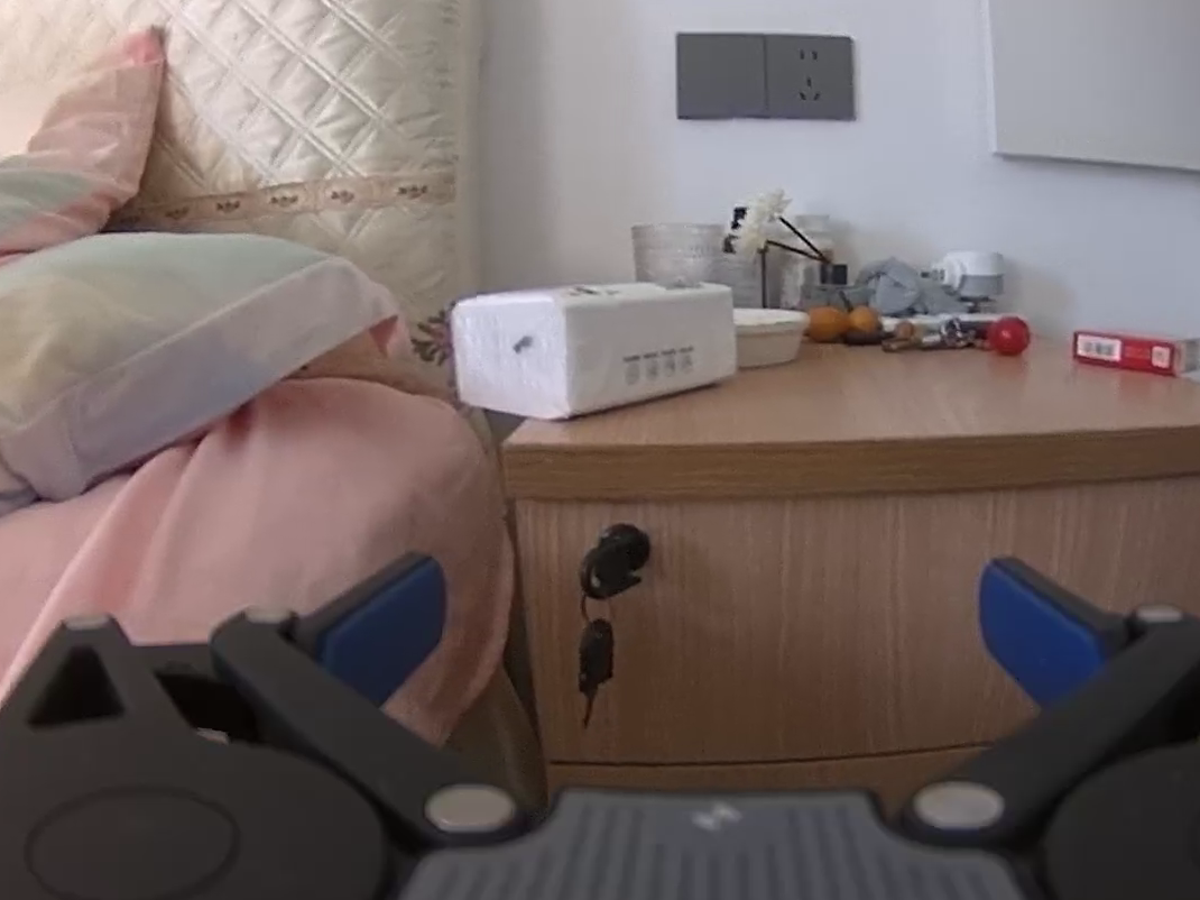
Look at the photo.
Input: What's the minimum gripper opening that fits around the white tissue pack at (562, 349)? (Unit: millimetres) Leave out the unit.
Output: 58
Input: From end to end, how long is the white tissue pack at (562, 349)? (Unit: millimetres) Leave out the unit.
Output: 155
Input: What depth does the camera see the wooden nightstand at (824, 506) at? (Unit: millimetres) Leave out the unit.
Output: 354
